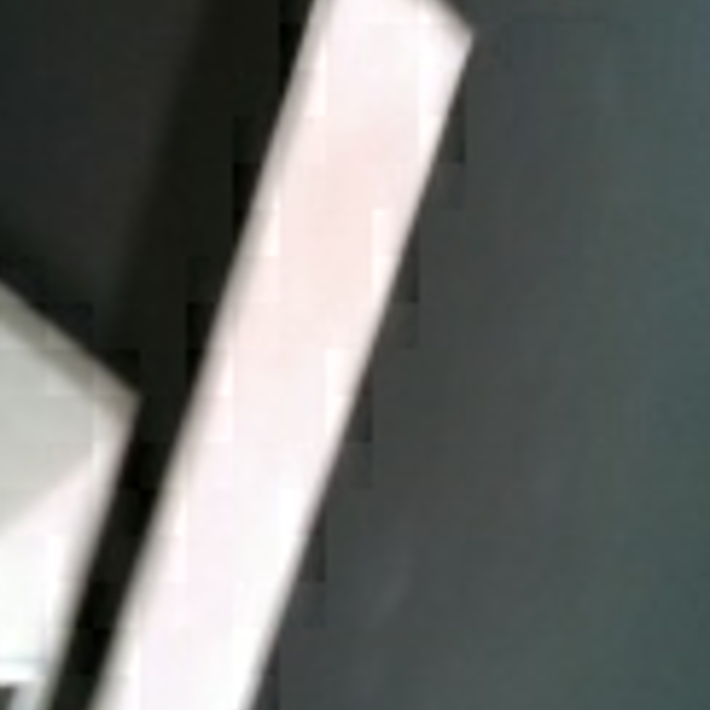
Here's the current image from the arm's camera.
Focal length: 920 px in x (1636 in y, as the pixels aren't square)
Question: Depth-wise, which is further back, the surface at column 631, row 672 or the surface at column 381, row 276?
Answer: The surface at column 631, row 672 is further away.

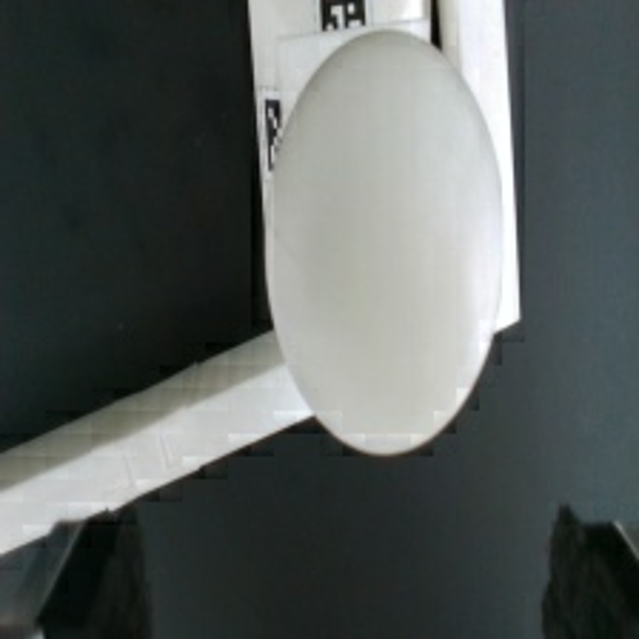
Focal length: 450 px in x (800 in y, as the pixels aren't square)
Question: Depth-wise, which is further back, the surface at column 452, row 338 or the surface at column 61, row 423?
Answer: The surface at column 61, row 423 is further away.

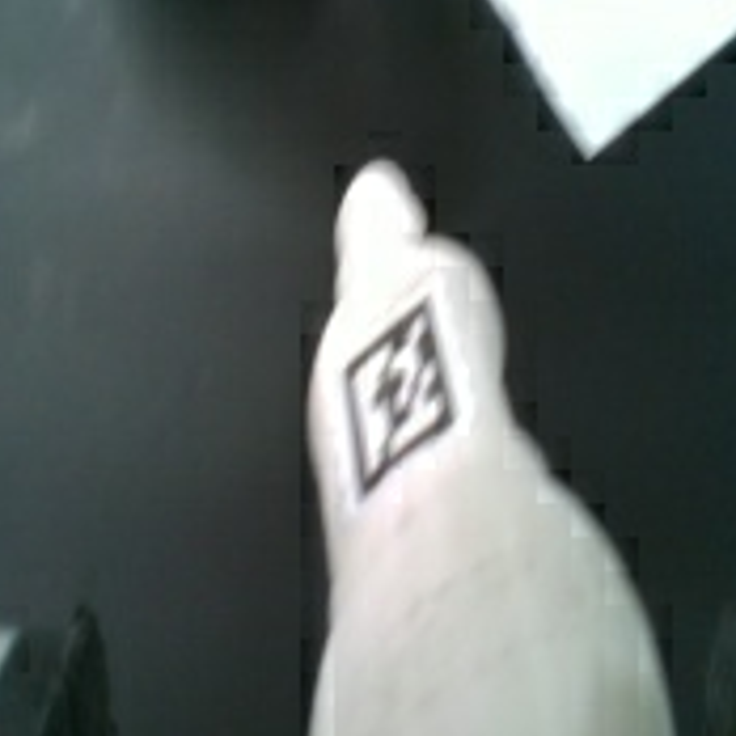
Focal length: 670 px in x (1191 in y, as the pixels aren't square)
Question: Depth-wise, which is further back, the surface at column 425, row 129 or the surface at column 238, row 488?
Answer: The surface at column 425, row 129 is further away.

